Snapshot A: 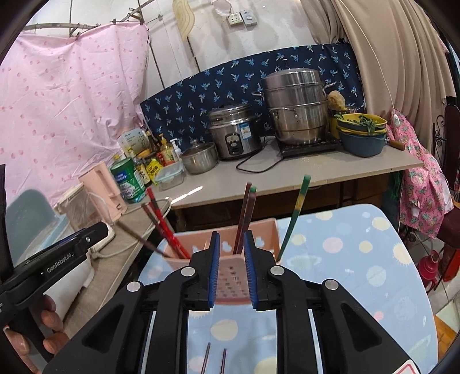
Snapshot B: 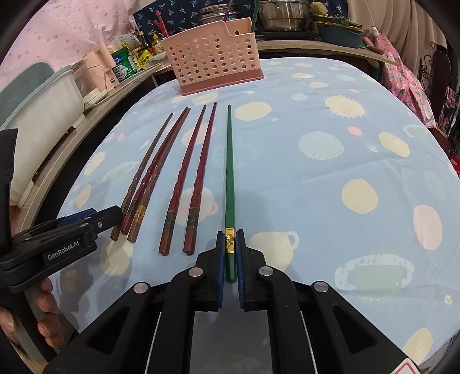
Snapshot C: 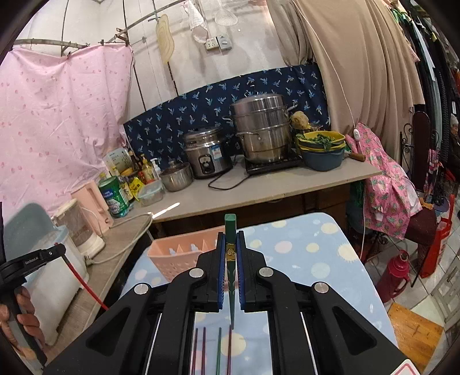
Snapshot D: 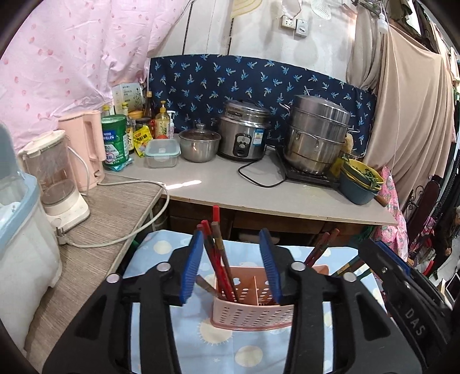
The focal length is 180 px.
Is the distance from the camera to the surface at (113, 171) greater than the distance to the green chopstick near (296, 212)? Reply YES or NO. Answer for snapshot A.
YES
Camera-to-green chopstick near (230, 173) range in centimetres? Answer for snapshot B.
roughly 16.6 cm
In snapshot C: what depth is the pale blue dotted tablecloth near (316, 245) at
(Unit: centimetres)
roughly 42.7 cm
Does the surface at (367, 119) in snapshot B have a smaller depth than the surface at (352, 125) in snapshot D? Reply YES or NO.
YES
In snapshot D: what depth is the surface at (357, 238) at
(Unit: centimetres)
roughly 80.7 cm
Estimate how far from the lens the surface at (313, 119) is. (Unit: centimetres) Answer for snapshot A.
roughly 62.0 cm
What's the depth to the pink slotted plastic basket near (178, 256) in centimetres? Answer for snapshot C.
roughly 33.2 cm
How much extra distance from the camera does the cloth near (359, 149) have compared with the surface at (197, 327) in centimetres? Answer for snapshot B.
roughly 5.3 cm
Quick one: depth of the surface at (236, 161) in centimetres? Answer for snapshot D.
roughly 82.3 cm
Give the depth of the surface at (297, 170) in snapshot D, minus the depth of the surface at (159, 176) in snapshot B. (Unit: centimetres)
54.4 cm
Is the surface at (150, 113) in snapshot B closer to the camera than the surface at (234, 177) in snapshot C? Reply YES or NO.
YES
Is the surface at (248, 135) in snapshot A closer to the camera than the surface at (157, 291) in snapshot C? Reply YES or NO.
NO
